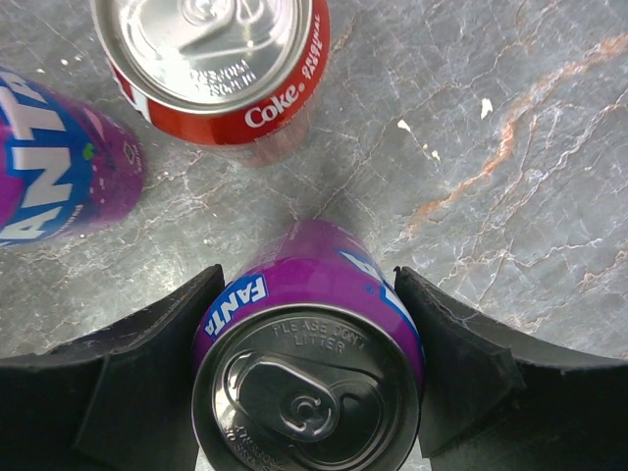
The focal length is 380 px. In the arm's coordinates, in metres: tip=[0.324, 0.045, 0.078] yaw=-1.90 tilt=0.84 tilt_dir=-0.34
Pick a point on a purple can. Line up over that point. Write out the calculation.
Purple can: at (308, 352)
Going straight down, the gripper lands at: (309, 280)
Error right in the picture ≈ -0.001 m
Error up in the picture ≈ -0.007 m
Picture right, in the arm's axes = (cos(yaw), sin(yaw)) = (cos(-1.90), sin(-1.90)) = (-0.323, -0.946)
Picture up, in the arm's axes = (-sin(yaw), cos(yaw)) = (0.946, -0.323)
Move = error right * picture right + error up * picture up = -0.001 * (-0.323, -0.946) + (-0.007) * (0.946, -0.323) = (-0.006, 0.003) m
Target = tip + move = (0.324, 0.045) + (-0.006, 0.003) = (0.318, 0.048) m
Distance to move = sqrt((-0.006)^2 + 0.003^2) = 0.007 m
Lined up before the move (within 0.02 m)? 0.007 < 0.02, so yes
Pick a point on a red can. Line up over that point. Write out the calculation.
Red can: at (223, 74)
Going straight down, the gripper lands at: (309, 280)
Error right in the picture ≈ -0.023 m
Error up in the picture ≈ 0.060 m
Picture right, in the arm's axes = (cos(yaw), sin(yaw)) = (cos(-1.90), sin(-1.90)) = (-0.323, -0.946)
Picture up, in the arm's axes = (-sin(yaw), cos(yaw)) = (0.946, -0.323)
Move = error right * picture right + error up * picture up = -0.023 * (-0.323, -0.946) + 0.060 * (0.946, -0.323) = (0.064, 0.002) m
Target = tip + move = (0.324, 0.045) + (0.064, 0.002) = (0.388, 0.047) m
Distance to move = sqrt(0.064^2 + 0.002^2) = 0.064 m
Lined up before the move (within 0.02 m)? 0.064 >= 0.02, so no
